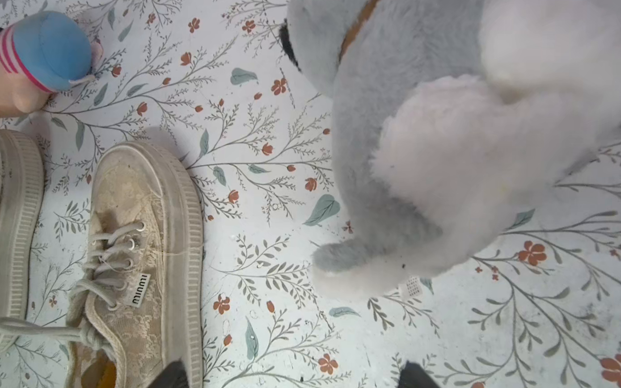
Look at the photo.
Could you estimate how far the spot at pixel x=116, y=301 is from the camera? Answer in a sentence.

The spot at pixel x=116, y=301 sits 8.5 inches from the camera.

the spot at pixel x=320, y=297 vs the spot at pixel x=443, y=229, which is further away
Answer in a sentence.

Between the spot at pixel x=320, y=297 and the spot at pixel x=443, y=229, the object deeper in the scene is the spot at pixel x=320, y=297.

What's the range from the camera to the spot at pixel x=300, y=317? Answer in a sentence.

Along the camera's viewing axis, the spot at pixel x=300, y=317 is 9.7 inches out.

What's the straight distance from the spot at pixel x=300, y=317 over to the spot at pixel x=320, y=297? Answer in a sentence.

The real-world distance between the spot at pixel x=300, y=317 and the spot at pixel x=320, y=297 is approximately 0.9 inches.

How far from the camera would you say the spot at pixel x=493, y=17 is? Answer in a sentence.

The spot at pixel x=493, y=17 is at a depth of 5.6 inches.

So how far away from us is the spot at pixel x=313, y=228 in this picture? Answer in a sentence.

Seen from the camera, the spot at pixel x=313, y=228 lies at a depth of 10.2 inches.

